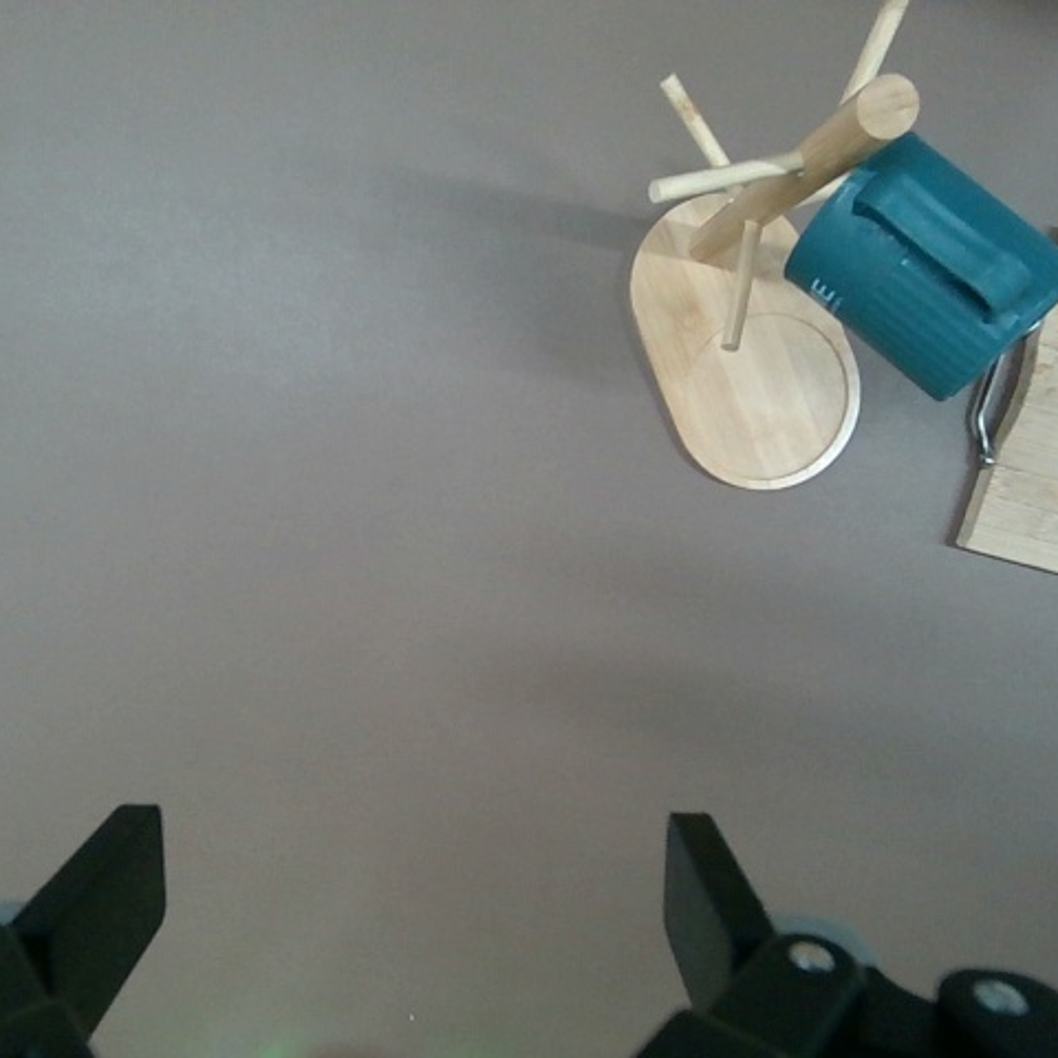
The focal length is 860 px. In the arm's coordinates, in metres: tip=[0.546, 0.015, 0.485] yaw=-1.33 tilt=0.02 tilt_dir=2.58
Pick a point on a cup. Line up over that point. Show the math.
Cup: at (926, 265)
Going straight down, the gripper lands at: (468, 552)
Error right in the picture ~ 0.201 m
Error up in the picture ~ 0.152 m
Picture right, in the arm's axes = (cos(yaw), sin(yaw)) = (cos(-1.33), sin(-1.33)) = (0.238, -0.971)
Picture up, in the arm's axes = (-sin(yaw), cos(yaw)) = (0.971, 0.238)
Move = error right * picture right + error up * picture up = 0.201 * (0.238, -0.971) + 0.152 * (0.971, 0.238) = (0.195, -0.159) m
Target = tip + move = (0.546, 0.015) + (0.195, -0.159) = (0.741, -0.144) m
Length of the move = sqrt(0.195**2 + (-0.159)**2) = 0.252 m
Already lined up (within 0.02 m)? 0.252 >= 0.02, so no
